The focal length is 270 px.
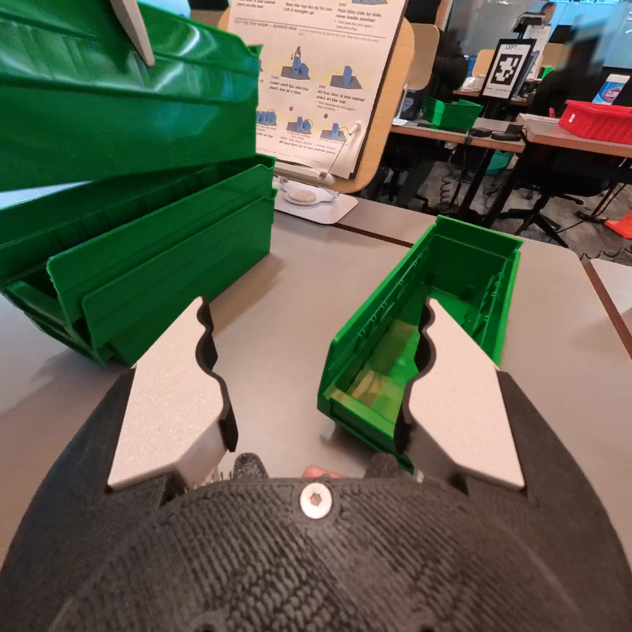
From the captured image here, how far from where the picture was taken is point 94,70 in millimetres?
171

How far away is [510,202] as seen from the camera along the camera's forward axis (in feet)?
8.84

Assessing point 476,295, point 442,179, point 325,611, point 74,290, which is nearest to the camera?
point 325,611

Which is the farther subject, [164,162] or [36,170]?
[164,162]

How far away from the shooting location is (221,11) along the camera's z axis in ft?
4.82

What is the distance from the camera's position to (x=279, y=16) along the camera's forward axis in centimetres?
41.7

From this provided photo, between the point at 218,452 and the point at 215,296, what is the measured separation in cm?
31.2

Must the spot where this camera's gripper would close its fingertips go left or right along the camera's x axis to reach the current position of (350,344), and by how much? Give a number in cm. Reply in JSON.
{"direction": "right", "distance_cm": 2.8}

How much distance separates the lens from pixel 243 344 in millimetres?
309

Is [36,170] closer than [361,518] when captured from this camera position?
No

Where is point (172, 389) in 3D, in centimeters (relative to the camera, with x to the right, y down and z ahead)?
(-4.1, 2.1, 7.7)

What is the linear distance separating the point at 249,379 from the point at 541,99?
2818mm

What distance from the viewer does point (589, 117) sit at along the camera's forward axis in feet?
3.88

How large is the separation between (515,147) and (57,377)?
178.3cm

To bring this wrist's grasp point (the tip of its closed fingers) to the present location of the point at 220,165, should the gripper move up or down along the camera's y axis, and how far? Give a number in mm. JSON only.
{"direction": "up", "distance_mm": 204}

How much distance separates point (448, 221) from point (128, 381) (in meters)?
0.39

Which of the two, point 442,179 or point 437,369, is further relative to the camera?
point 442,179

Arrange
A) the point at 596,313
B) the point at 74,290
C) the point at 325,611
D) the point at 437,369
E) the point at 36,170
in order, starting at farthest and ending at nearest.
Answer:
the point at 596,313, the point at 74,290, the point at 36,170, the point at 437,369, the point at 325,611

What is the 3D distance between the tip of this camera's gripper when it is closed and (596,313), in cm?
48.6

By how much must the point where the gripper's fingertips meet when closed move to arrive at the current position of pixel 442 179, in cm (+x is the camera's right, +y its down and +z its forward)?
(132.6, -141.6, 263.4)

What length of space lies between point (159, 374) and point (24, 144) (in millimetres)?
183

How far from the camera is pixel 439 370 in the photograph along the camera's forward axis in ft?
0.27

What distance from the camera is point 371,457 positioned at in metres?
0.23

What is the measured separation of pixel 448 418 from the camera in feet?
0.23

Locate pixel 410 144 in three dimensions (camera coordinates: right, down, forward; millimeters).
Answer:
(529, -959, 1478)

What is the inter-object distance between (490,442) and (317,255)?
415 mm

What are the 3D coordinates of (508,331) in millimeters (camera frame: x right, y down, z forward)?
(259, 21, 357)
